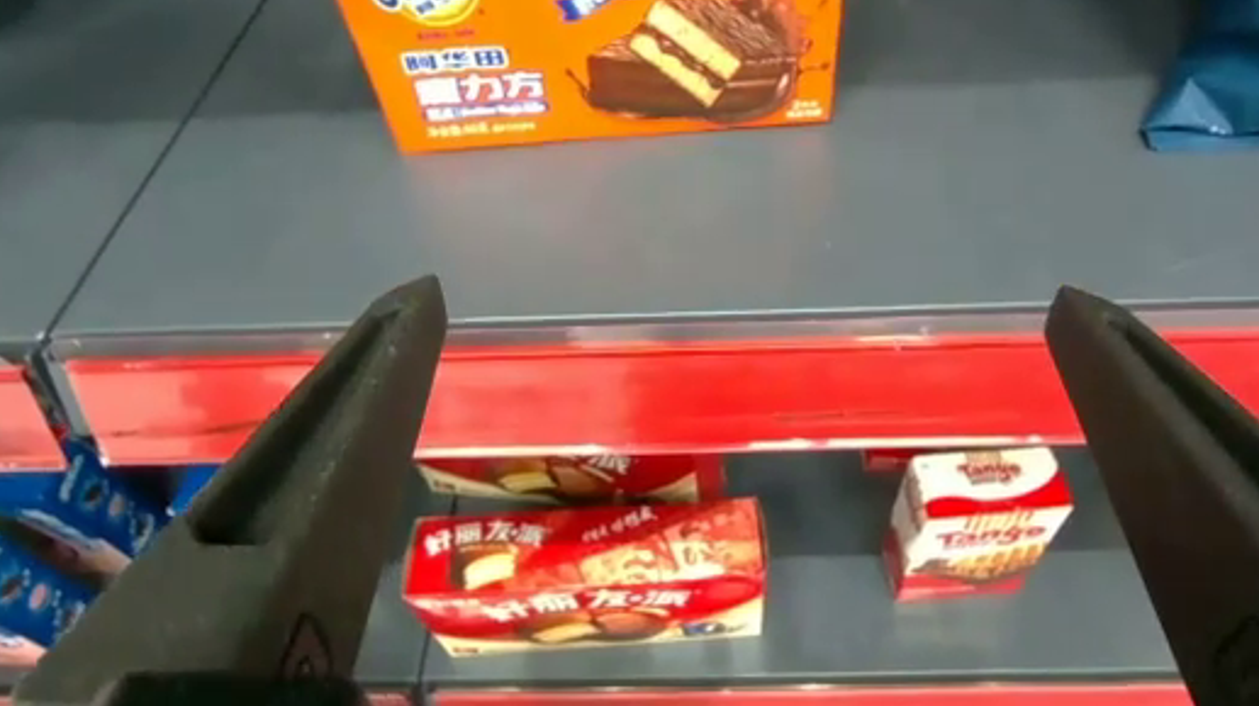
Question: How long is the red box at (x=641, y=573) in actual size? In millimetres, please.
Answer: approximately 239 millimeters

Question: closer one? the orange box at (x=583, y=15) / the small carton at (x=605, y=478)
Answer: the orange box

